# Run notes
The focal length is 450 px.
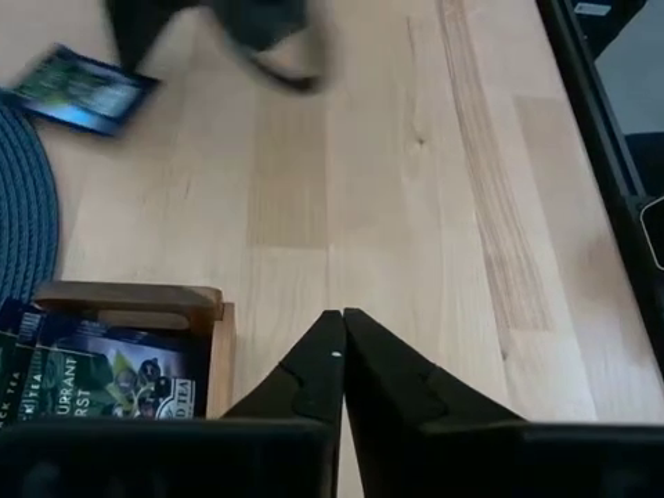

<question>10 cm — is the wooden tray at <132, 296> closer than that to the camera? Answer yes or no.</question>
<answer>No.</answer>
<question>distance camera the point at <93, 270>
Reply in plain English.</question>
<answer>That's 22.6 cm.</answer>
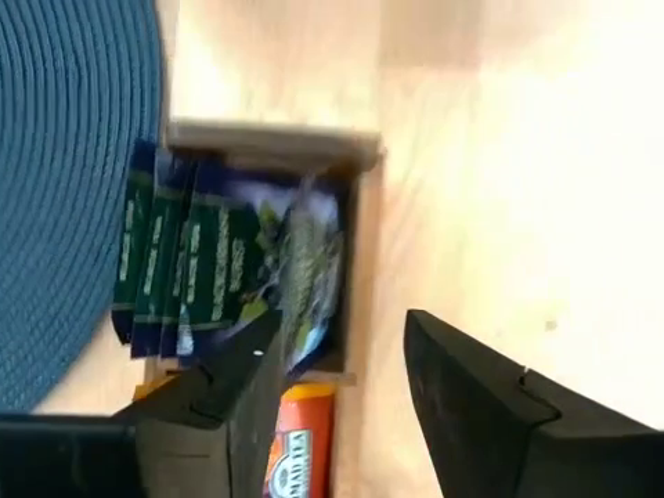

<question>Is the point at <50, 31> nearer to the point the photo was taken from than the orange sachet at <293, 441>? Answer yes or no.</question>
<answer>No.</answer>
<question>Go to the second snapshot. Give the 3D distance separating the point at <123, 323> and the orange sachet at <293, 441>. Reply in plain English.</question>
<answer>I get 7.6 cm.</answer>
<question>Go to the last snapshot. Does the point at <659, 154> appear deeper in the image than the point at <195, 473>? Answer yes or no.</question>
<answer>Yes.</answer>
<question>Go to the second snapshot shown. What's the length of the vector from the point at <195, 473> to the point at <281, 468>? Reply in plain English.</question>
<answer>The distance is about 12.5 cm.</answer>
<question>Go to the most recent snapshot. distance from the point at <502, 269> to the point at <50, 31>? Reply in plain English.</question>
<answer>Close to 23.2 cm.</answer>
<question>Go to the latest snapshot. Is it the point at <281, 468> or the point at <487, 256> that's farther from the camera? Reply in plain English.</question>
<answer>My answer is the point at <487, 256>.</answer>
